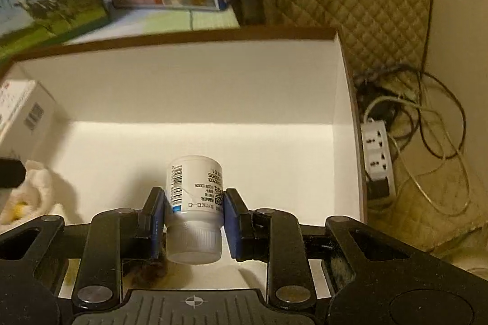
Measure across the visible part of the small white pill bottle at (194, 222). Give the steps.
Actual size: about 4.5 cm
Edge pixels: (194, 155), (194, 264)
Apparent size = 264 - 155 = 109 px
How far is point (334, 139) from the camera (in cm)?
30.3
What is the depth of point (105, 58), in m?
0.316
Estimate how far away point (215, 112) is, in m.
0.341
